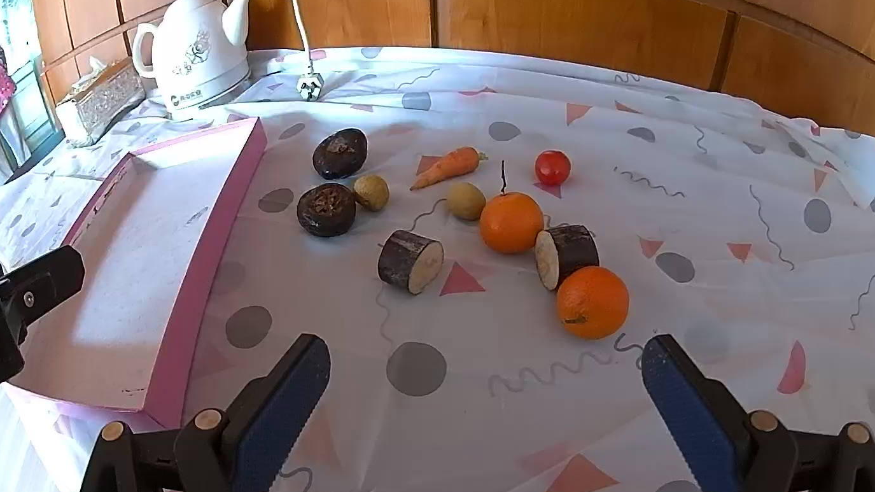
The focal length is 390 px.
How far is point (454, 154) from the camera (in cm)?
31.1
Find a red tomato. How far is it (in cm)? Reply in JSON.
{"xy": [551, 164], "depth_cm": 30.6}
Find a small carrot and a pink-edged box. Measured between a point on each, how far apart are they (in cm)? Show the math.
Small carrot: pixel (462, 161), depth ≈ 31.1 cm
Pink-edged box: pixel (198, 184), depth ≈ 29.0 cm
Difference in the image plane ≈ 24.8 cm
Depth difference = 31.1 - 29.0 = 2.1 cm
Straight-line distance = √(difference in the image plane² + depth difference²) = √(24.8² + 2.1²) = 24.9 cm
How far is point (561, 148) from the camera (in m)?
0.352
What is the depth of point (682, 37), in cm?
42.0
